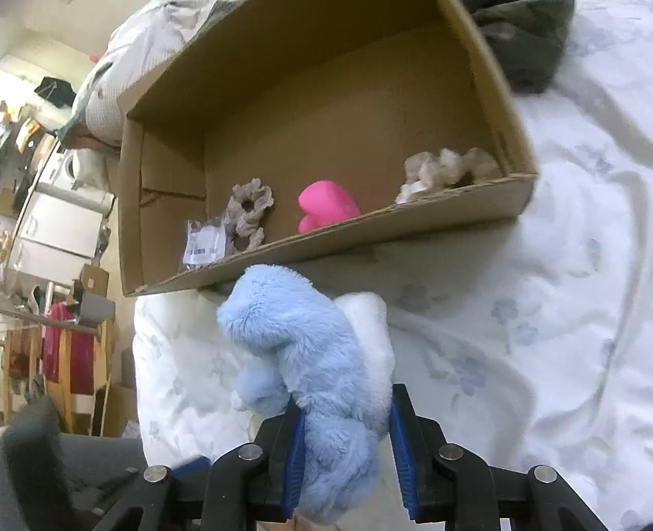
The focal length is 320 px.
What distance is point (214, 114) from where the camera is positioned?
0.949 ft

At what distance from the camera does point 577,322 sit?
127mm

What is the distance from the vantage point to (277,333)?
0.333 ft

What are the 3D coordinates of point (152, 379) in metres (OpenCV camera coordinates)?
(-0.210, 0.126, 0.315)

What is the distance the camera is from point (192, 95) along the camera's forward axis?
0.25m

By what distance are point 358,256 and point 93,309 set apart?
1869 mm

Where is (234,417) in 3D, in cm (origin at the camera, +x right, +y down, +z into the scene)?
(-7.9, 12.2, 23.2)

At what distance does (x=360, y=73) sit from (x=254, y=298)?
0.702 feet

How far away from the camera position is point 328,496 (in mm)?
82

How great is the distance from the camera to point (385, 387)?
0.10 metres

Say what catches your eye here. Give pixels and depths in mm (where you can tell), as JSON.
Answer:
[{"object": "white floral duvet", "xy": [585, 292], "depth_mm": 130}, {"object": "pink heart plush", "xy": [325, 204], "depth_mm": 188}, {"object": "small clear packet", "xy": [205, 246]}, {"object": "dark green garment", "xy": [523, 15]}, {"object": "open cardboard box", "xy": [343, 246]}, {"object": "grey fuzzy ring", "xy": [249, 210]}]

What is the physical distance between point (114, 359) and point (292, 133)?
5.840ft

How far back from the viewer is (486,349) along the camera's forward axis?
0.15m

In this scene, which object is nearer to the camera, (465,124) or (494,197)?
(494,197)

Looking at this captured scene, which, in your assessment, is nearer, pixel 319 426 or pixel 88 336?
pixel 319 426

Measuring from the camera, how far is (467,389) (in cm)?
15.1

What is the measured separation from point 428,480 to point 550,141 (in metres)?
0.22

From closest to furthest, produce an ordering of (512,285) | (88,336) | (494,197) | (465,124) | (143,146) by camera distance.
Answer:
(494,197)
(512,285)
(465,124)
(143,146)
(88,336)
